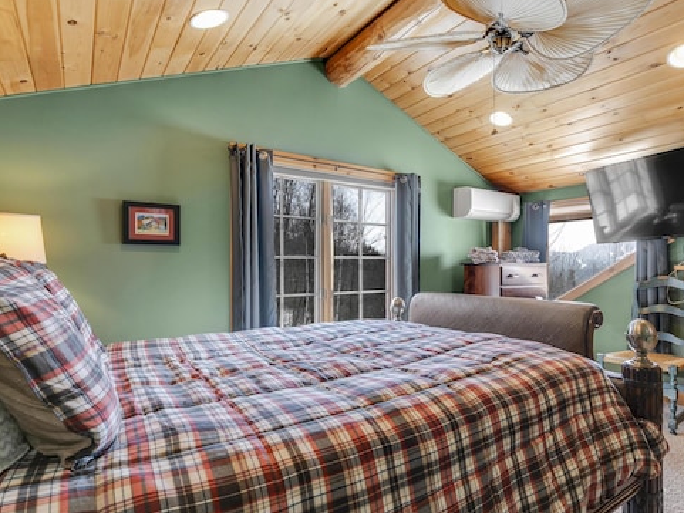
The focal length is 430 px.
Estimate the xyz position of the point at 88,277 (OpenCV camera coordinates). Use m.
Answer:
(-1.59, 0.14, 2.93)

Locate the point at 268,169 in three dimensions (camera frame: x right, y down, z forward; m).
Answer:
(-0.55, -0.66, 3.45)

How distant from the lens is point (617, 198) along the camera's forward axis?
3525 millimetres

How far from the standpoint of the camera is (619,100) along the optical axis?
3.05 m

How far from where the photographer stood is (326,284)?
389cm

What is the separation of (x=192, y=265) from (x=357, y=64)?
1982 mm

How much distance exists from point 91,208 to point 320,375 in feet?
7.50

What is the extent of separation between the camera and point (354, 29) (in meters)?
3.27

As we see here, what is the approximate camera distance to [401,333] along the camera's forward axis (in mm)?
2073

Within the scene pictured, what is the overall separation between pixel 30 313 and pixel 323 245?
3078 mm

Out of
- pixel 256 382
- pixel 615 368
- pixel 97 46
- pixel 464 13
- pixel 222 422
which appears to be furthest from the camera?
pixel 615 368

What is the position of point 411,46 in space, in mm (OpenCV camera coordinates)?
(331, -975, 2032)

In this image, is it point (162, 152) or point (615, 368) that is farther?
point (615, 368)

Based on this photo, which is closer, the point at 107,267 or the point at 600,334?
the point at 107,267

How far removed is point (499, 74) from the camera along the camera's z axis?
2178mm

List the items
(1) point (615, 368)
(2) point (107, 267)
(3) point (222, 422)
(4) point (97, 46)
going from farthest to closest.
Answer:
(1) point (615, 368)
(2) point (107, 267)
(4) point (97, 46)
(3) point (222, 422)

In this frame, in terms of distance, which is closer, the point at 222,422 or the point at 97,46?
the point at 222,422

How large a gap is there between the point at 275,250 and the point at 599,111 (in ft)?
9.15

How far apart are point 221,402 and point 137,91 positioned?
8.75 feet

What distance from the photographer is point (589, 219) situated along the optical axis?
4269mm

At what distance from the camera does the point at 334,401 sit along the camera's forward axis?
1.12 m

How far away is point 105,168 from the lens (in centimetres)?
300

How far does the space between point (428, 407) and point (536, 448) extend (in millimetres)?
429
